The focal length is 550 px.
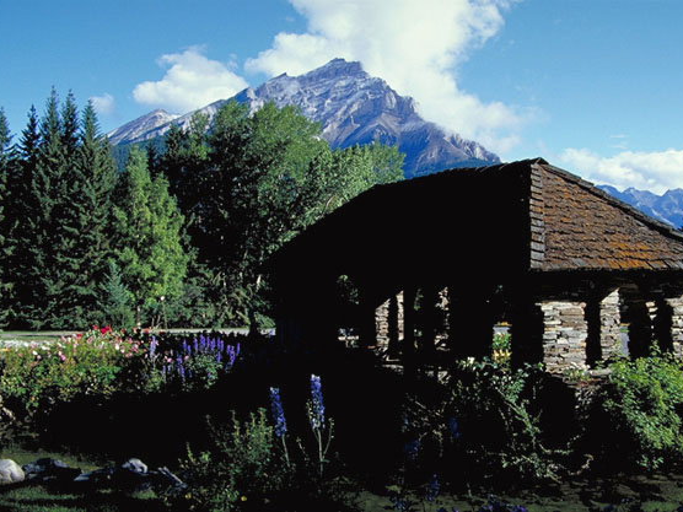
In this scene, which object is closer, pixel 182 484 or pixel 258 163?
pixel 182 484

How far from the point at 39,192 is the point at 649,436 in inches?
1240

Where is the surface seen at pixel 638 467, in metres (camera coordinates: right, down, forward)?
(3.91, 2.79, 7.11)

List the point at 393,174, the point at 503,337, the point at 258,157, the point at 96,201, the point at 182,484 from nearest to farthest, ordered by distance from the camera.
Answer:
the point at 182,484 → the point at 503,337 → the point at 96,201 → the point at 258,157 → the point at 393,174

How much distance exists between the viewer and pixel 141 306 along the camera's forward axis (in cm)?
2941

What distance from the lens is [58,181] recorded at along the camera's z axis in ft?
102

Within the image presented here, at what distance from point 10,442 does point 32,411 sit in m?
1.44

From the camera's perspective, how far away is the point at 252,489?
16.4ft

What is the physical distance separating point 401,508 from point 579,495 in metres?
3.10

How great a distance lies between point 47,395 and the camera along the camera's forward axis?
10.4m

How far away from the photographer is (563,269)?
776 cm

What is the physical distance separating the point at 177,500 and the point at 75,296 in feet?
90.0

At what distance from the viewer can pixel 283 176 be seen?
37.0m

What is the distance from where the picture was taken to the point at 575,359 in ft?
26.4

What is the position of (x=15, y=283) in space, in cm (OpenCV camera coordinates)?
(-1766, 146, 3009)

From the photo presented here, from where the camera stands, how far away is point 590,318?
9.63 m

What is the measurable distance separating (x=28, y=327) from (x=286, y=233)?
15.3 m

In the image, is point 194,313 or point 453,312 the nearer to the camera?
point 453,312

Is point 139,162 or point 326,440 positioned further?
point 139,162

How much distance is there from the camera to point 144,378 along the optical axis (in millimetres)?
10381

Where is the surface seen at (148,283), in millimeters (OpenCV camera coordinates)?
(-10002, 1396, 28551)

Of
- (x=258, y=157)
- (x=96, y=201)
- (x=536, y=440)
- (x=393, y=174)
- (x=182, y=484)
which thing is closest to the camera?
(x=182, y=484)

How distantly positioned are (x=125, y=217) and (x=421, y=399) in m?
24.9
